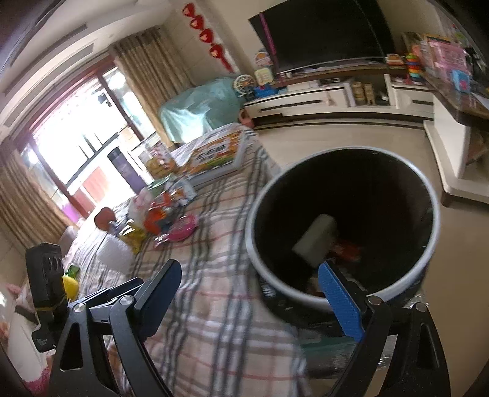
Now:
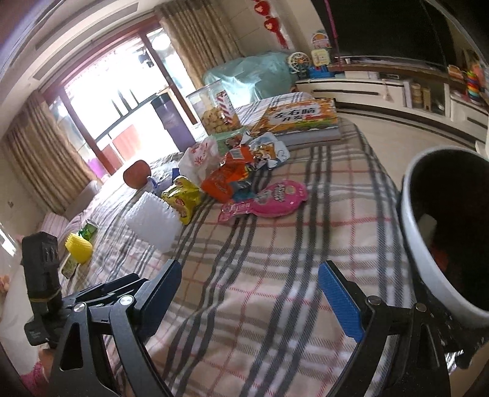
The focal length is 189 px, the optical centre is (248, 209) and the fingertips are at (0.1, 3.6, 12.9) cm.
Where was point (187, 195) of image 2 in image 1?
[135, 233]
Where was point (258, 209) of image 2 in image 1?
[171, 237]
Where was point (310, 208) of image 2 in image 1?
[199, 231]
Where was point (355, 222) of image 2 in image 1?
[220, 236]
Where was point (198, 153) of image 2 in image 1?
[138, 202]
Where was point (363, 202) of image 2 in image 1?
[226, 221]
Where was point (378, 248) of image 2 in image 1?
[228, 252]
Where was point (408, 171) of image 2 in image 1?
[263, 190]
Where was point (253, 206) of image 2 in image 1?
[169, 235]
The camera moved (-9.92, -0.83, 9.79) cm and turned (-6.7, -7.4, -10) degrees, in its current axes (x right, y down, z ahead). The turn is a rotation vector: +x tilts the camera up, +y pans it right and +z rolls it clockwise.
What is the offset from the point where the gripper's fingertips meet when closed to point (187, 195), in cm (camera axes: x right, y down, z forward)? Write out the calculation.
Match in image 1: (135, 233)
Lens distortion: too large to triangulate
Depth ~ 25.8 cm
Right of the camera ~ -8.6 cm
Down from the camera ~ -2.0 cm
From the fingertips = (right, down, depth) - fingertips = (-8.6, -2.0, 25.8) - (0.1, 3.6, 12.9) = (-8.7, -5.6, 12.9) cm
Between the fingers? no
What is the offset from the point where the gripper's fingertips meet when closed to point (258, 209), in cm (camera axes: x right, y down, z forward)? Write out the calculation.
Match in image 1: (171, 237)
Lens distortion: too large to triangulate
Depth ~ 20.3 cm
Right of the camera = (x - centre x) * depth / focal length = (258 - 248) * 20.3 / 189 = 1.1 cm
Down from the camera = (y - centre y) * depth / focal length = (209 - 209) * 20.3 / 189 = 0.0 cm
From the fingertips = (right, down, depth) - fingertips = (1.1, 0.0, 20.3) - (0.1, 3.6, 12.9) = (1.0, -3.6, 7.4) cm
Between the fingers? no
